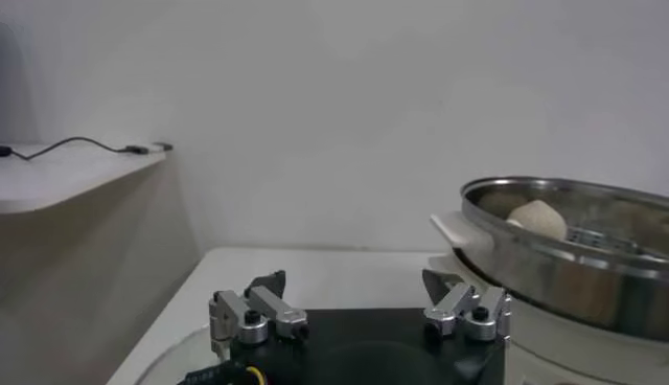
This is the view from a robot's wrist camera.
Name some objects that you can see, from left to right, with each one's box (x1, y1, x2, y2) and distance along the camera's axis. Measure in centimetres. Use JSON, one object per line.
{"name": "white shelf", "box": [0, 143, 165, 213], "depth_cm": 49.2}
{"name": "black cable", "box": [0, 136, 172, 161], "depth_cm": 64.2}
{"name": "white electric cooker", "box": [430, 254, 669, 385], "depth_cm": 33.2}
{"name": "silver metal steamer pot", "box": [432, 177, 669, 341], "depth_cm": 28.3}

